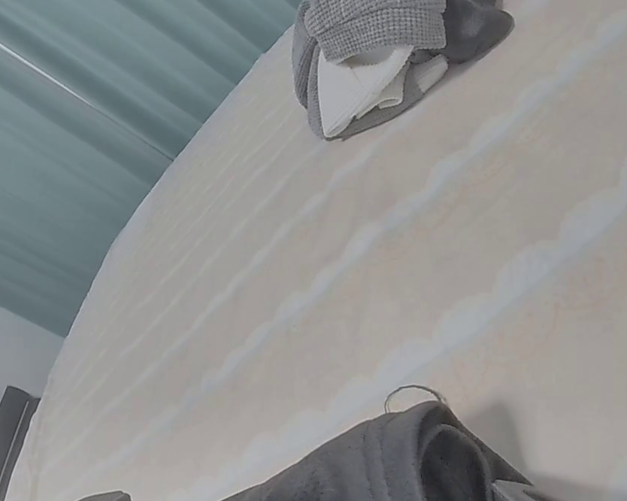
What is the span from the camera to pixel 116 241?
1420 millimetres

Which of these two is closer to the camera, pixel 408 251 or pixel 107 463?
pixel 408 251

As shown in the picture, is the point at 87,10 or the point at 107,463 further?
the point at 87,10

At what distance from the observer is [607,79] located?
0.139m

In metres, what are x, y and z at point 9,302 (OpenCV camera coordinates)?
(-1.952, 0.283, 2.084)

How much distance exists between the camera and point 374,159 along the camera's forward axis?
0.809 feet

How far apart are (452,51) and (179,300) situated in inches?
12.95

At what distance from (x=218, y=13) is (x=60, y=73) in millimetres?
674

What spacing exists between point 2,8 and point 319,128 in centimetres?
165.7

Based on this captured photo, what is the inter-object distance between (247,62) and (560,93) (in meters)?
1.441

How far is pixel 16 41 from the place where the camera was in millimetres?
1207

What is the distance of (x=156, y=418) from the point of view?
28.0 cm

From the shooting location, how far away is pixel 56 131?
1.477 m

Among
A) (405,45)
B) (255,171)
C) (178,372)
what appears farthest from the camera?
(255,171)

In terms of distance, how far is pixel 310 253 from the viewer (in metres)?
0.240

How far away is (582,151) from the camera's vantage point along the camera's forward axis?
0.132 meters

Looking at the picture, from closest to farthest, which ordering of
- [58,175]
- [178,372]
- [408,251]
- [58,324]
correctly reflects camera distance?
[408,251], [178,372], [58,175], [58,324]

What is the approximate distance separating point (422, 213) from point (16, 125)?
6.264ft

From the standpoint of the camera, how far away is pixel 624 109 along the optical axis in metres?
0.126

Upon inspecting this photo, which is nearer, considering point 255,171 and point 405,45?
point 405,45

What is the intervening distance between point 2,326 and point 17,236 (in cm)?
72.1

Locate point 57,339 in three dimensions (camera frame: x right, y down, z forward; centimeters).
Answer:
(-172.3, 56.4, 227.2)

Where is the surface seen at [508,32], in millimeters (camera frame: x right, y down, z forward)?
(119, -135, 212)
